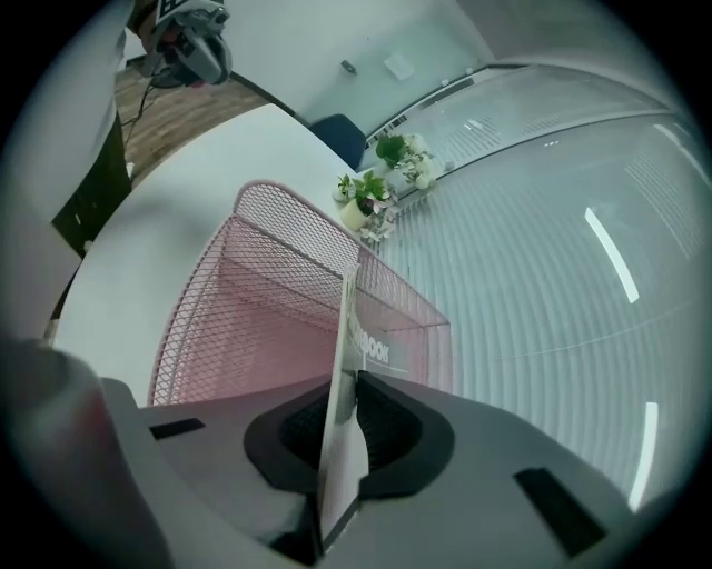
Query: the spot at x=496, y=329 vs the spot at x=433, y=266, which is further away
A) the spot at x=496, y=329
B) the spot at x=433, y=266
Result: B
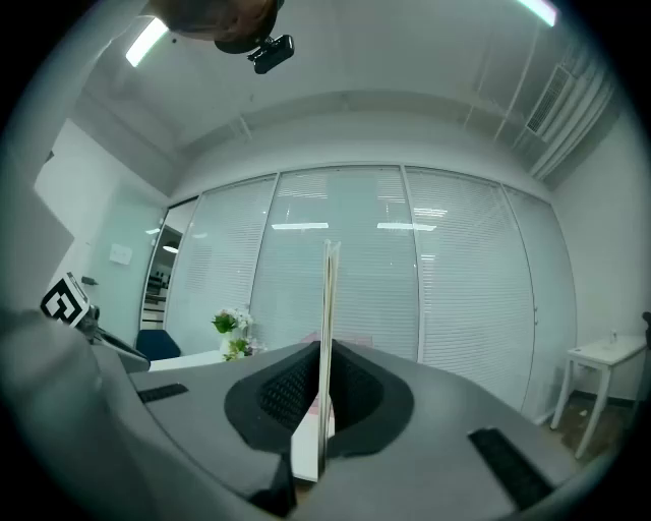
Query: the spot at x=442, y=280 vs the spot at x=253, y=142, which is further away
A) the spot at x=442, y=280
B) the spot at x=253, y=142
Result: B
